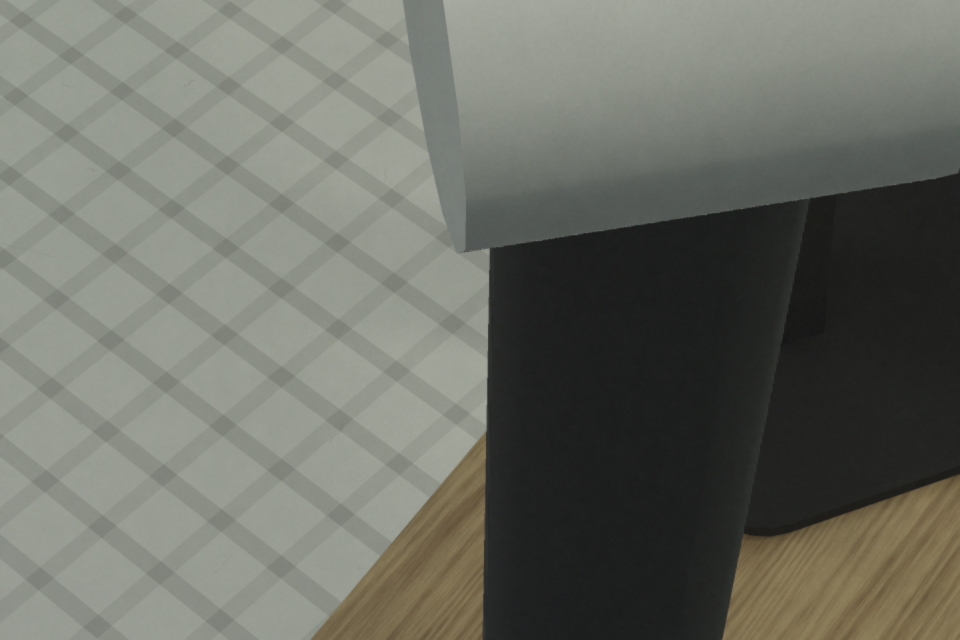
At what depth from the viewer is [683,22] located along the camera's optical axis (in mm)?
484

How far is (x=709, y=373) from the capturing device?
0.587 m

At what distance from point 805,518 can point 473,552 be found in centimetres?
13.4

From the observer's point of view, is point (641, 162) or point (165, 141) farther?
point (165, 141)

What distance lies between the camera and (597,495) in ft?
2.073

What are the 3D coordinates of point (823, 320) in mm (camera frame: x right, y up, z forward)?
(143, 0, 1300)

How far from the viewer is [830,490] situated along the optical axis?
125.5 cm

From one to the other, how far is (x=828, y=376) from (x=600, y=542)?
0.651 meters

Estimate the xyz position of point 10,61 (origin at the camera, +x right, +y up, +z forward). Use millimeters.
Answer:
(-216, 119, 1434)

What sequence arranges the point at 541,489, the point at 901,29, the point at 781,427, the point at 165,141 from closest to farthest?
the point at 901,29 → the point at 541,489 → the point at 781,427 → the point at 165,141

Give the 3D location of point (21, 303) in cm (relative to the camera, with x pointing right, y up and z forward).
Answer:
(-19.7, 0.7, 134.3)

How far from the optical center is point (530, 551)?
673 millimetres

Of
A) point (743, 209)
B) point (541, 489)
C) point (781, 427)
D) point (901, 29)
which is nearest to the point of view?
point (901, 29)

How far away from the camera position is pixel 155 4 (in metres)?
1.455

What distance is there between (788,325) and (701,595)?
60.8 centimetres

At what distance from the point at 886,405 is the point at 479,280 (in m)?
0.186

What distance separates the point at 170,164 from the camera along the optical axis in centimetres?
139.1

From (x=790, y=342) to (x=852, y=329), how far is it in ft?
0.090

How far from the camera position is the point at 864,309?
1.314 meters

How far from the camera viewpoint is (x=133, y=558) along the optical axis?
1.257 metres

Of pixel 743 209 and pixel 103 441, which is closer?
pixel 743 209

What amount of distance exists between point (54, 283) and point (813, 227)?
334 millimetres
